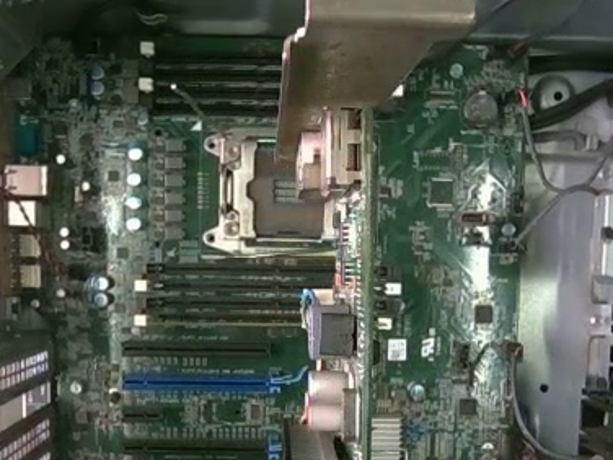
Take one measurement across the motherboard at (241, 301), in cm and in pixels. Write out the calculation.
True size ~ 30.1 cm
Edges: (22, 301), (515, 301)
Apparent size = 515 - 22 = 493 px
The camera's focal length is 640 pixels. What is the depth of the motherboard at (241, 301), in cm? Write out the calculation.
Depth = focal length * true size / apparent size = 640 * 30.1 / 493 = 39.1 cm
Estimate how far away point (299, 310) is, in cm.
39.2
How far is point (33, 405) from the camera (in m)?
0.36
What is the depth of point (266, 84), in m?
0.38
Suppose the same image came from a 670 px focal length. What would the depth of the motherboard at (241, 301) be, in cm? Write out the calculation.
Depth = focal length * true size / apparent size = 670 * 30.1 / 493 = 40.9 cm
